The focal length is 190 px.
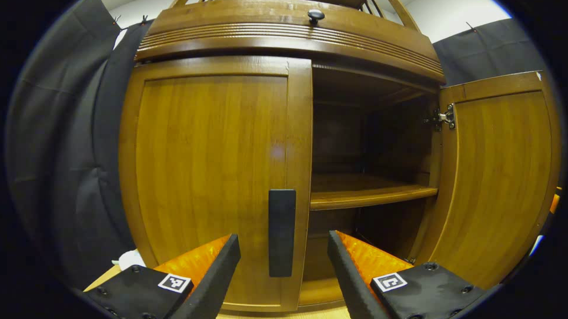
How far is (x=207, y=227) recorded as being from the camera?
22.3 centimetres

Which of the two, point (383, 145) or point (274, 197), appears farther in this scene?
point (383, 145)

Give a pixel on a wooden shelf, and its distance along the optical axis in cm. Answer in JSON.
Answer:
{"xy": [368, 192], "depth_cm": 29.3}

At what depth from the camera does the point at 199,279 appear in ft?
0.245

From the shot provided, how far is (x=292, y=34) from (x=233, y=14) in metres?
0.102

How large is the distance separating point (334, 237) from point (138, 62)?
1.162 ft

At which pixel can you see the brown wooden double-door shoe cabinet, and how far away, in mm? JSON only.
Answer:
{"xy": [280, 42], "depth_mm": 201}

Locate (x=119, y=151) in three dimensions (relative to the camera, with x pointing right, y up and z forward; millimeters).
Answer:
(-232, 9, 191)

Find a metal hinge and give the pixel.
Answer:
(442, 117)

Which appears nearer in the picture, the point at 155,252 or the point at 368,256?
the point at 368,256

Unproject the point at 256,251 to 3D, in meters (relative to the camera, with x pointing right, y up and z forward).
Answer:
(-0.039, -0.150, 0.237)

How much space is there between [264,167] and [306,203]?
0.249 feet

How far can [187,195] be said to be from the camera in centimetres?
21.5

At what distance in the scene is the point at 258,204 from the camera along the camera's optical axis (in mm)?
229

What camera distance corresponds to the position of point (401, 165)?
38.4 cm

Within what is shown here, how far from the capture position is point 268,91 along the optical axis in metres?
0.215

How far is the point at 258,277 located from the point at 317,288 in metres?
0.193

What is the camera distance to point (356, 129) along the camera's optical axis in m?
0.547

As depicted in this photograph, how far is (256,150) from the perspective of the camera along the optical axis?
222 mm

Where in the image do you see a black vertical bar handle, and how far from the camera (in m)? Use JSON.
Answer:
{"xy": [281, 233], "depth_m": 0.221}
